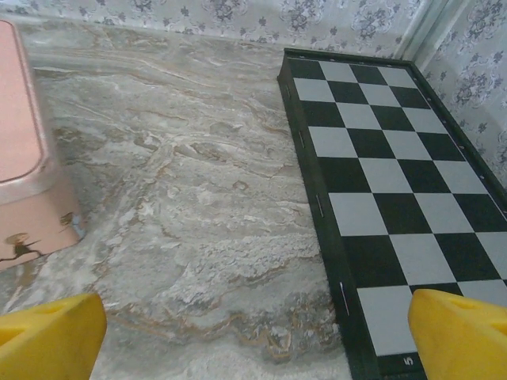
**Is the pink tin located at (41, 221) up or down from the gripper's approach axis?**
Move the gripper down.

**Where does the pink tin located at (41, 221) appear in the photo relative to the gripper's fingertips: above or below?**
The pink tin located at (41, 221) appears above the gripper's fingertips in the photo.

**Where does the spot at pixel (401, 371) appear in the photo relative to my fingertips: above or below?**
The spot at pixel (401, 371) appears below the fingertips in the photo.

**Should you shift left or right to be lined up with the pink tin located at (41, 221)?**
My answer: left.

